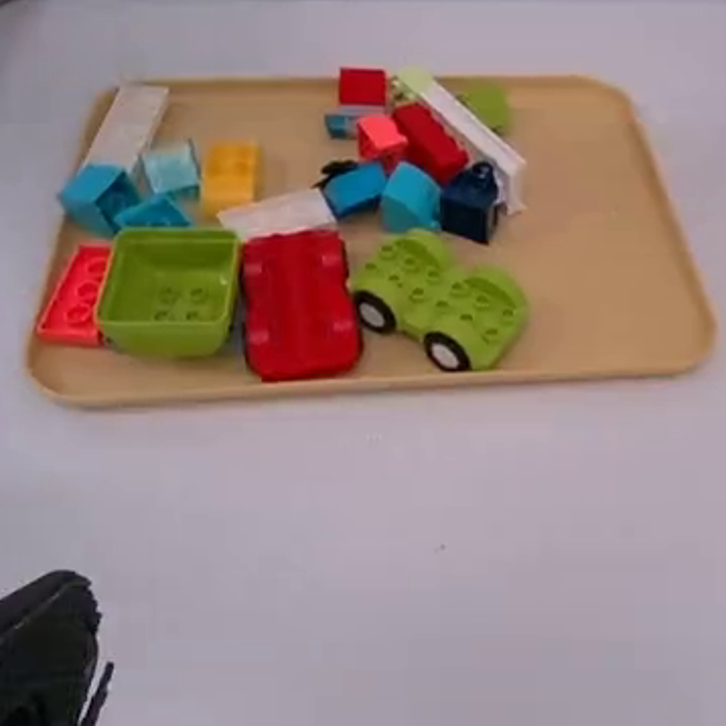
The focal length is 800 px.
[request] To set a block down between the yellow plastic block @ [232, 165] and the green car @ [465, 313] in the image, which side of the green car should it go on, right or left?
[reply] left
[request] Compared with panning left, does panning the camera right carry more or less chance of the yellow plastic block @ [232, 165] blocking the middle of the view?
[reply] less
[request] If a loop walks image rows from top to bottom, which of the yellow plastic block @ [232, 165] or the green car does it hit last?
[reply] the green car
